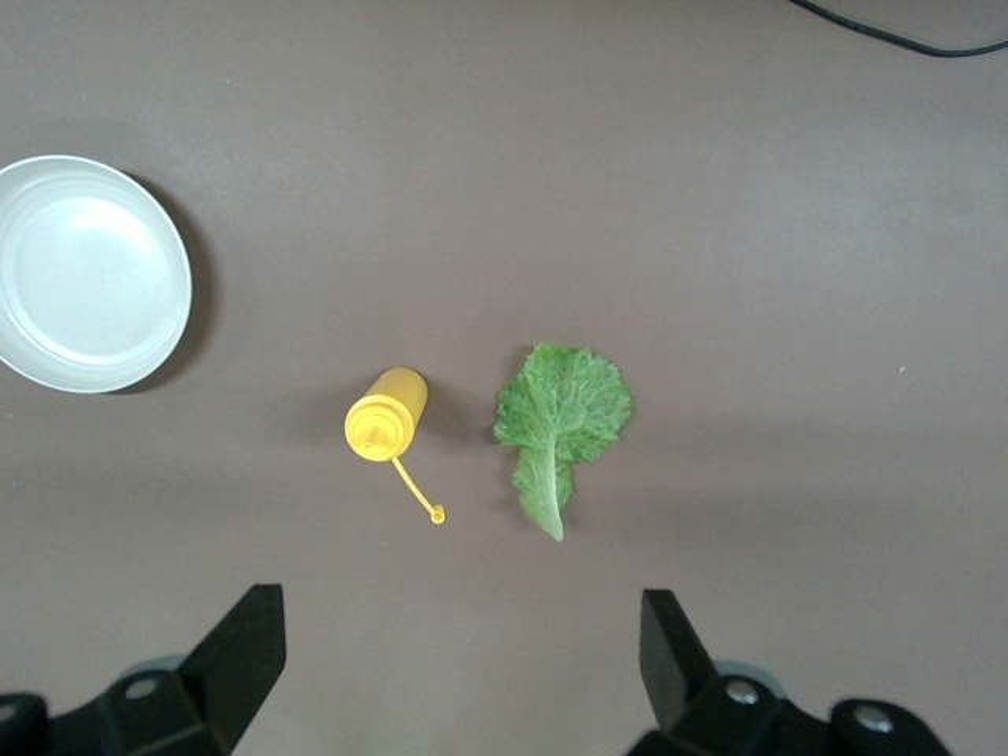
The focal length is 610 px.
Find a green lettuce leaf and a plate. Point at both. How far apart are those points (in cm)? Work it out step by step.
Green lettuce leaf: at (564, 408), depth ≈ 54.4 cm
Plate: at (96, 279), depth ≈ 53.0 cm
Offset in the image plane ≈ 42.7 cm
Depth offset = 54.4 − 53.0 = 1.4 cm
Distance = √(offset in the image plane² + depth offset²) = √(42.7² + 1.4²) = 42.7 cm
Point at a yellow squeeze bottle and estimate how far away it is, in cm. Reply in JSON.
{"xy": [383, 418], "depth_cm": 41.0}
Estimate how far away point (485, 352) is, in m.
0.553
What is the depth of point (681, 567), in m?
0.593
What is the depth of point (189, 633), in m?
0.596
